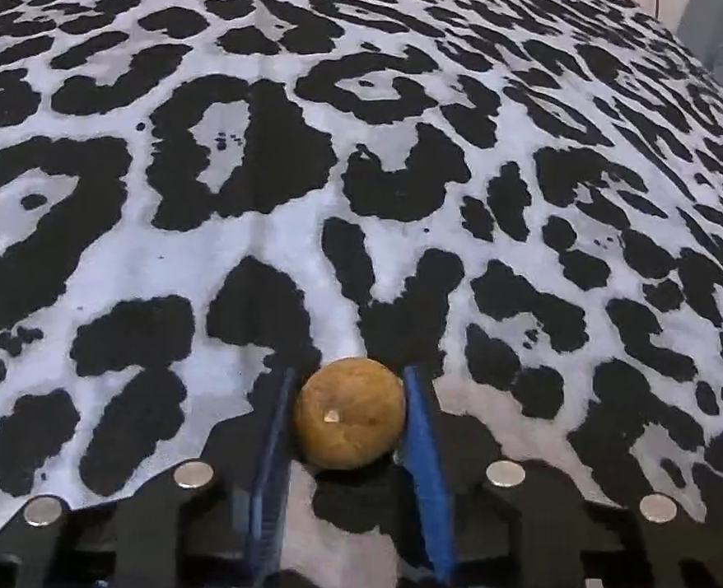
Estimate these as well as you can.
(1) Estimate the distance from the camera to the surface at (x=366, y=303).
Solution: It's about 0.151 meters away.
(2) Of the surface at (x=347, y=431) and the surface at (x=142, y=210), which has the smaller depth?
Solution: That would be the surface at (x=347, y=431).
(3) The surface at (x=597, y=553) nearer to the lens than the surface at (x=26, y=422)?
Solution: Yes
(4) Depth reading at the surface at (x=39, y=342)?
Solution: It's about 0.120 meters away.
(5) what is distance of the surface at (x=237, y=51) to the camera
Solution: It's roughly 0.202 meters from the lens.
(6) Could you work out the distance between the surface at (x=597, y=553) and the surface at (x=39, y=342)?
Solution: Around 0.139 meters.
